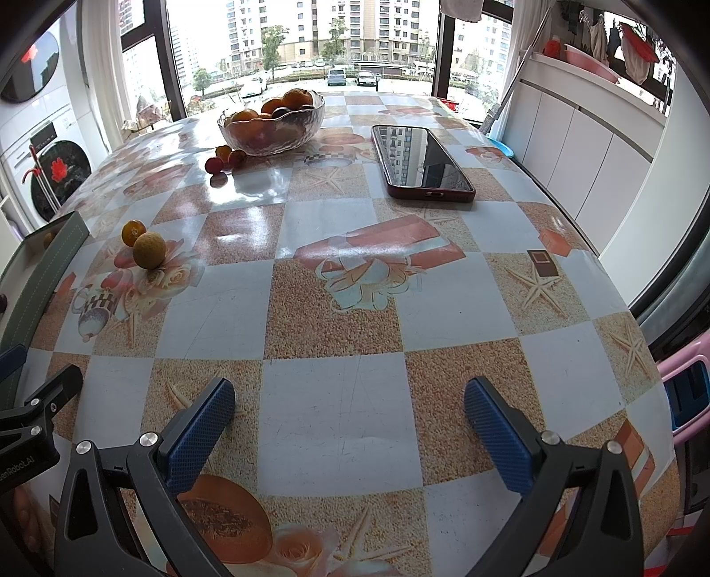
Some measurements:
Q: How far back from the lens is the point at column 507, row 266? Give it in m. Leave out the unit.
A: 0.154
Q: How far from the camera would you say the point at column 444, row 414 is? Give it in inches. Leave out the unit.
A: 4.1
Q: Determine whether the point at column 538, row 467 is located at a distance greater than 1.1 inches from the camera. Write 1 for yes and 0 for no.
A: 1
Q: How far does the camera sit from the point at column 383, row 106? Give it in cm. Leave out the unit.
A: 36.9
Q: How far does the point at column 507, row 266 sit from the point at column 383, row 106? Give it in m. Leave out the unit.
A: 0.376
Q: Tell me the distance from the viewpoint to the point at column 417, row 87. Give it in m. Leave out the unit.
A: 2.001
